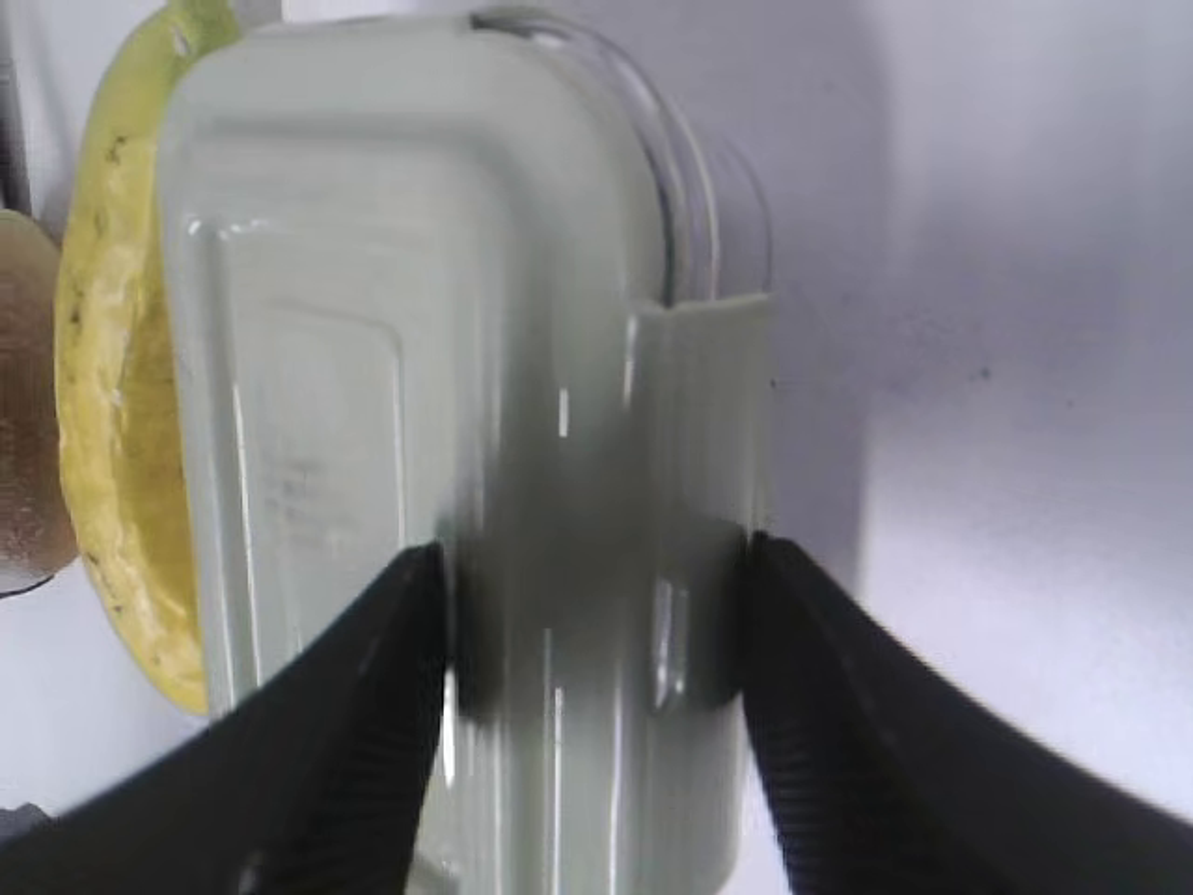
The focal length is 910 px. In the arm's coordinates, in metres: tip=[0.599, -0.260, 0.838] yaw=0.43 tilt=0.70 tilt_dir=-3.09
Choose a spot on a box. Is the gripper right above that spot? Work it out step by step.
Box: pixel (375, 373)
Going straight down, the gripper lands at: (591, 605)
Offset right in the picture ≈ -0.021 m
Offset up in the picture ≈ 0.031 m
Picture right, in the arm's axes = (cos(yaw), sin(yaw)) = (cos(0.43), sin(0.43)) = (0.909, 0.417)
Picture up, in the arm's axes = (-sin(yaw), cos(yaw)) = (-0.417, 0.909)
Move = offset right × picture right + offset up × picture up = -0.021 × (0.909, 0.417) + 0.031 × (-0.417, 0.909) = (-0.032, 0.019) m
New position = tip + move = (0.599, -0.260) + (-0.032, 0.019) = (0.567, -0.241) m
Length of the move = √((-0.032)² + 0.019²) = 0.037 m
Lined up (within 0.02 m)? 0.037 ≥ 0.02, so no
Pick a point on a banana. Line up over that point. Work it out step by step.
Banana: pixel (112, 429)
Going straight down, the gripper lands at: (591, 605)
Offset right in the picture ≈ -0.163 m
Offset up in the picture ≈ 0.001 m
Picture right, in the arm's axes = (cos(yaw), sin(yaw)) = (cos(0.43), sin(0.43)) = (0.909, 0.417)
Picture up, in the arm's axes = (-sin(yaw), cos(yaw)) = (-0.417, 0.909)
Move = offset right × picture right + offset up × picture up = -0.163 × (0.909, 0.417) + 0.001 × (-0.417, 0.909) = (-0.149, -0.067) m
New position = tip + move = (0.599, -0.260) + (-0.149, -0.067) = (0.450, -0.327) m
Length of the move = √((-0.149)² + (-0.067)²) = 0.163 m
Already lined up (within 0.02 m)? 0.163 ≥ 0.02, so no
